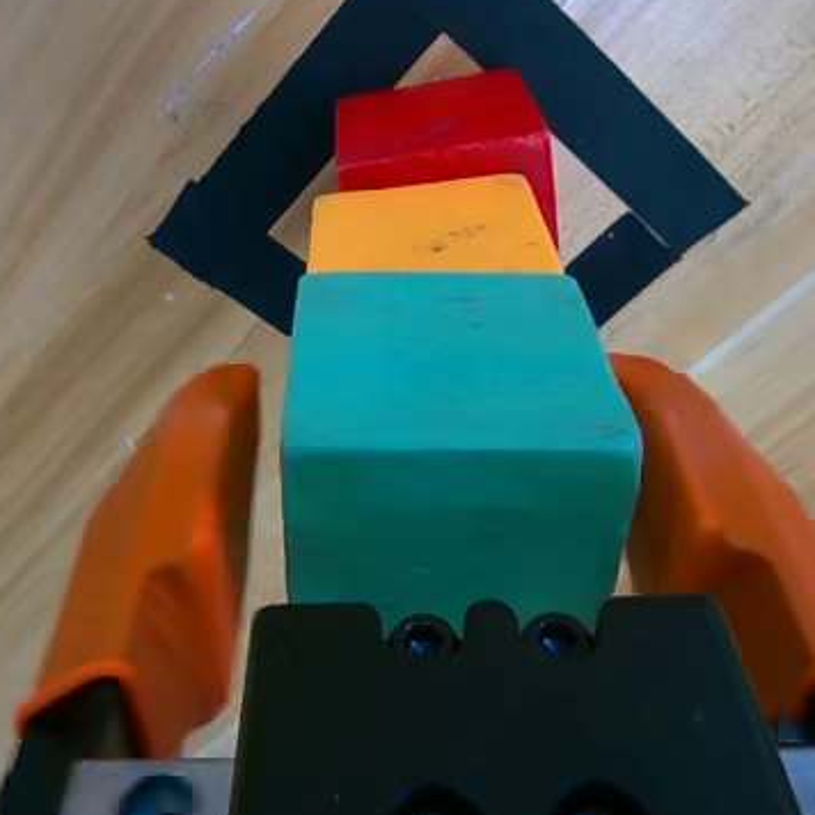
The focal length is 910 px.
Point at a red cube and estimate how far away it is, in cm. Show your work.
Pixel: (475, 124)
Opposite edges: (337, 157), (550, 157)
Apparent span = 550 - 337 = 213 px
Actual span ≈ 3.9 cm
Depth = focal length * actual span / apparent span = 910 * 3.9 / 213 = 16.7 cm
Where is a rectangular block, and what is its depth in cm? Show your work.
Pixel: (479, 223)
Opposite edges: (314, 224), (543, 224)
Apparent span = 543 - 314 = 229 px
Actual span ≈ 3.8 cm
Depth = focal length * actual span / apparent span = 910 * 3.8 / 229 = 15.1 cm
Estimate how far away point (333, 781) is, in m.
0.066
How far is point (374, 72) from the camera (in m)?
0.196
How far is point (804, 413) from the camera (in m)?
0.249
